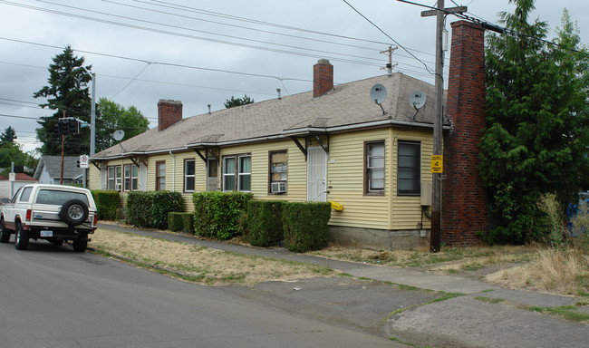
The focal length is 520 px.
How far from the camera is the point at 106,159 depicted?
3098cm

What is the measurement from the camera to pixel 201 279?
1080cm

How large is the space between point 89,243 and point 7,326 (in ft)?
33.9

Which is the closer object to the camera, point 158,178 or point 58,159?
point 158,178

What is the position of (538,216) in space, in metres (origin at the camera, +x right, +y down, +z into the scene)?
(7.02, 1.21, 14.93)

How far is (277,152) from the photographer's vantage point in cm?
1858

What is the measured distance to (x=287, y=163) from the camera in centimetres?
1802

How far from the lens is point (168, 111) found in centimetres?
3055

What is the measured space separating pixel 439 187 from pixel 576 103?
498cm

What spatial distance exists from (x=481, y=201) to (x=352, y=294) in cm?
791

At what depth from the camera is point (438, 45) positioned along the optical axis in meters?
13.5

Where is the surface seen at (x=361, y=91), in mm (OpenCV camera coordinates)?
(2371, -2951, 18484)

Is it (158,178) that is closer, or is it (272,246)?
(272,246)

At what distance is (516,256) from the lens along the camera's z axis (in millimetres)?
13039

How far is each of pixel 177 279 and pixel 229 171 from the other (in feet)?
34.5

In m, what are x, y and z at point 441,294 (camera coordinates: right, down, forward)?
(2.54, 2.08, 8.95)

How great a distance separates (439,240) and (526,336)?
7425 millimetres

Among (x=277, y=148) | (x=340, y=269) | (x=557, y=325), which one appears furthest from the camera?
(x=277, y=148)

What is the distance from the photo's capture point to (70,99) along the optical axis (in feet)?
198

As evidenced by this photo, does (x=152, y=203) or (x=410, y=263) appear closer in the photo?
(x=410, y=263)

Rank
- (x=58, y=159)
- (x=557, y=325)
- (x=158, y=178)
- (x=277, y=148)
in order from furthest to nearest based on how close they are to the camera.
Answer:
1. (x=58, y=159)
2. (x=158, y=178)
3. (x=277, y=148)
4. (x=557, y=325)

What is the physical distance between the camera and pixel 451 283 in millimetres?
9953

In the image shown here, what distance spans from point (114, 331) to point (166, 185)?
19.4 metres
